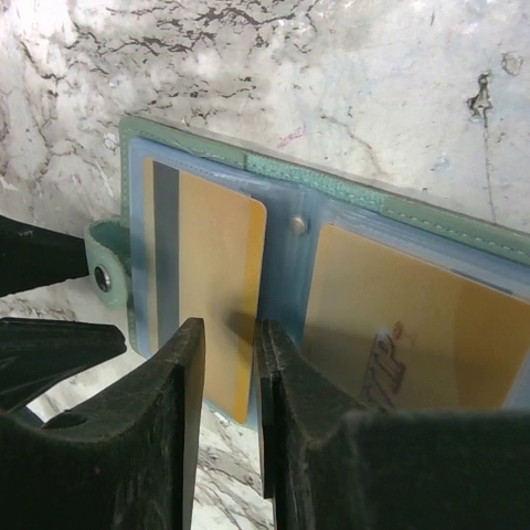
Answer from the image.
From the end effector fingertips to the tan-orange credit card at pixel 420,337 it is 56 millimeters.
